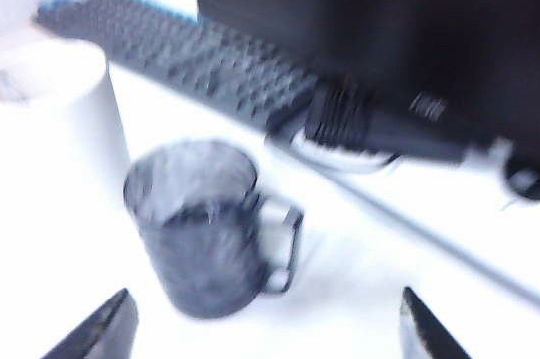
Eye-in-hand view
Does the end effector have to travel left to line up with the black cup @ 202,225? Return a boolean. True
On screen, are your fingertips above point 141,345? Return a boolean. True
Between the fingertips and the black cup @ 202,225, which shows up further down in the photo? The fingertips
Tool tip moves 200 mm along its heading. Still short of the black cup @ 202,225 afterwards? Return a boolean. False
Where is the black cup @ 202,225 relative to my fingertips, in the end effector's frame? 49 mm left / 87 mm down / 108 mm forward
